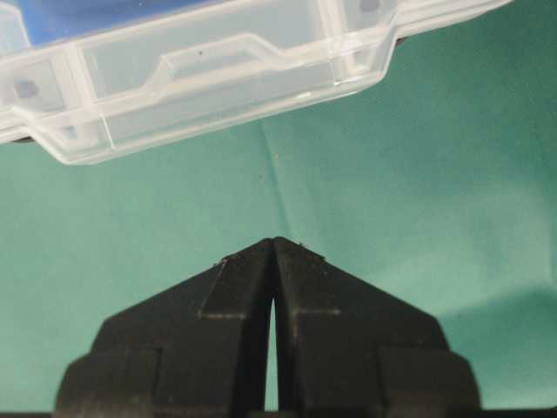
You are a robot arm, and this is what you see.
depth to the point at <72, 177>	30 centimetres
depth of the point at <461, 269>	35 centimetres
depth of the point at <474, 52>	31 centimetres
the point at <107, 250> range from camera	32 centimetres
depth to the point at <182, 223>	32 centimetres
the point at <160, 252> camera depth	32 centimetres
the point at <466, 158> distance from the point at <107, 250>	21 centimetres
